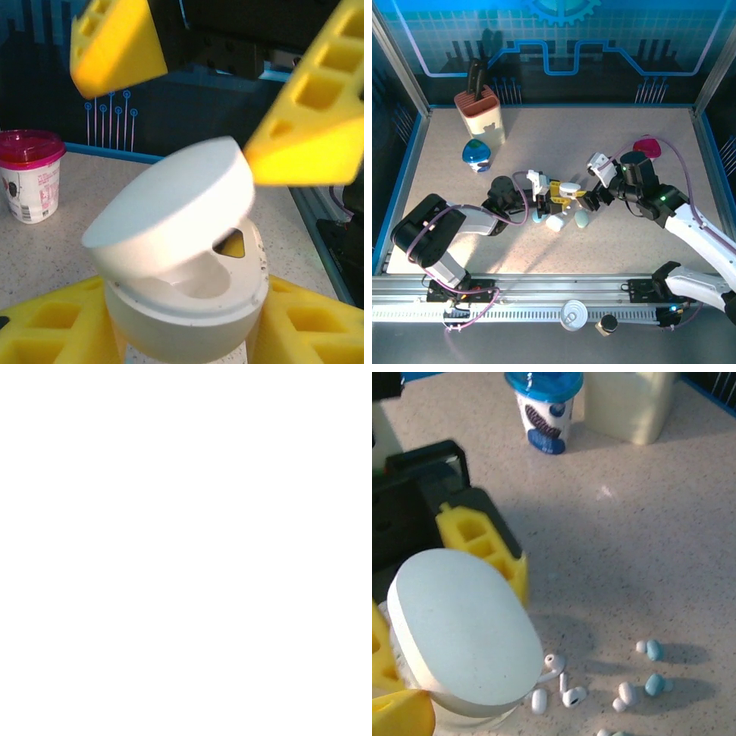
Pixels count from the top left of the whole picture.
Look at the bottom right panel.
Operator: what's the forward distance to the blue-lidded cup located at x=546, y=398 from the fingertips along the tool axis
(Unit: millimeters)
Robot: Looks like 381 millimeters.
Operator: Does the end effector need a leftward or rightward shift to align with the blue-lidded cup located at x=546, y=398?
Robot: Pretty sure it's left.
